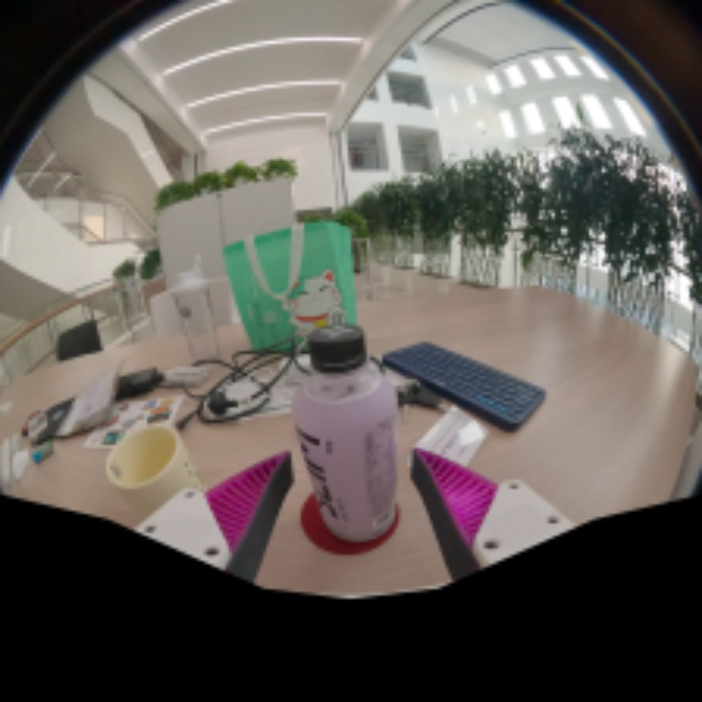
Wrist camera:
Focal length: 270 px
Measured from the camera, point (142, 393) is 44.4 cm away.
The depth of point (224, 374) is 50.8 cm.
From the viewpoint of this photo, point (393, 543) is 17.9 cm away.
